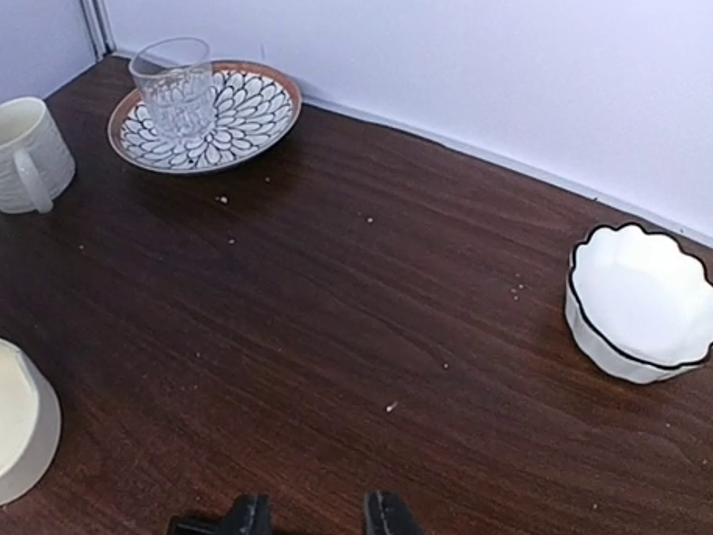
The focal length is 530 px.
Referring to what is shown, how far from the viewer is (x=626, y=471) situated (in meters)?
0.322

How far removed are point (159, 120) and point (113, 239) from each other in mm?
138

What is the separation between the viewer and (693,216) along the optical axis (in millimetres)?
478

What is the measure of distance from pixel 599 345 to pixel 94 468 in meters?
0.361

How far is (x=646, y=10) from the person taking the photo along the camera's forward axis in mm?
373

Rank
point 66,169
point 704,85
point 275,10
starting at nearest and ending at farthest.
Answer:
point 704,85 → point 66,169 → point 275,10

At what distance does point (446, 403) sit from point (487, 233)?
0.170 meters

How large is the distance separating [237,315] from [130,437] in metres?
0.125

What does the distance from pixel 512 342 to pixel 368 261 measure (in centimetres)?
13.5

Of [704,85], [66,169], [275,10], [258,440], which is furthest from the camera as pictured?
[275,10]

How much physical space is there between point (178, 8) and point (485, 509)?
0.653 meters

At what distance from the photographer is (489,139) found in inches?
21.43

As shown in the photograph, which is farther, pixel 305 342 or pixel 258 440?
pixel 305 342

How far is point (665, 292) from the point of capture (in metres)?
0.401

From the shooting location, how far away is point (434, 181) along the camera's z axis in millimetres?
505

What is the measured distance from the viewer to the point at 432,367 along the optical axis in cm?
37.7

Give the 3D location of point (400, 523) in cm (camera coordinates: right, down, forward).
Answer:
(0.8, 4.3, 8.2)

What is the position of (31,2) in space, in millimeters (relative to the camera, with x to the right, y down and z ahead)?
(-447, -367, 573)

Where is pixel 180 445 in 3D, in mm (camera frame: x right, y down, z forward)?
(-117, 122, 332)

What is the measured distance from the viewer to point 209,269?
16.94 inches

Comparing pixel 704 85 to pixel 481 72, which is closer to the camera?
pixel 704 85

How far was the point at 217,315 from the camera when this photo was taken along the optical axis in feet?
1.316
